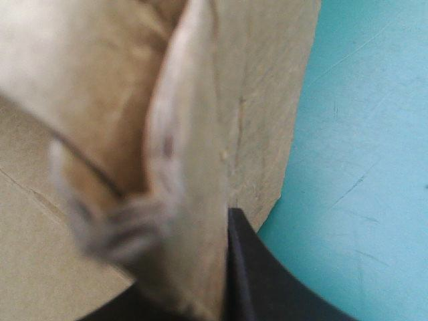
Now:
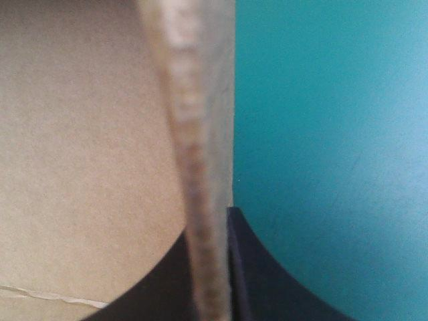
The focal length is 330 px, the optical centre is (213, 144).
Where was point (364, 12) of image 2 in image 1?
out of view
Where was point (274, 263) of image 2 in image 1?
on the gripper
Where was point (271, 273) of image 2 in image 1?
on the gripper
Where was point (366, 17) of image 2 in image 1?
out of view
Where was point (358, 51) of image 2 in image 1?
out of view
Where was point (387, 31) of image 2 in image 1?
out of view
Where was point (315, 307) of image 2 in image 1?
on the gripper
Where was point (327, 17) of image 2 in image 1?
out of view
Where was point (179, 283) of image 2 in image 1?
on the gripper
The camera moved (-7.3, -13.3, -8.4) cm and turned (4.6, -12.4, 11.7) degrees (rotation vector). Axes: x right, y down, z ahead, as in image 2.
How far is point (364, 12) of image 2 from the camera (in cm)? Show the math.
In image 1: out of view, so can't triangulate
Depth by eye ≈ 40.4 cm
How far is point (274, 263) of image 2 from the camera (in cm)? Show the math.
In image 1: it moves with the camera, so can't triangulate
Depth by eye ≈ 8.3 cm
